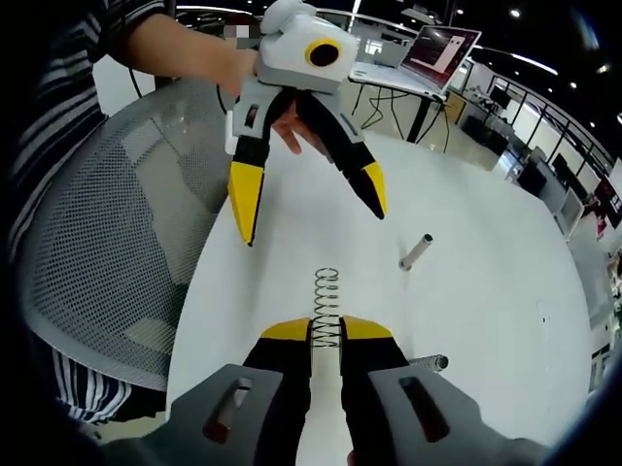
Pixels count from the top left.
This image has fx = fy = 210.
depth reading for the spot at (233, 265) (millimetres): 207
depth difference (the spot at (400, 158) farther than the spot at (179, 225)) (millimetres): 181
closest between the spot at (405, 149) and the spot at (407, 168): spot at (407, 168)
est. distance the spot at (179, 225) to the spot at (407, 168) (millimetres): 412
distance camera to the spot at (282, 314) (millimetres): 183
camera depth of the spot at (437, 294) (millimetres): 212
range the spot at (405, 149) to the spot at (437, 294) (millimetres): 363
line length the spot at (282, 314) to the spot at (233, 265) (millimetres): 75
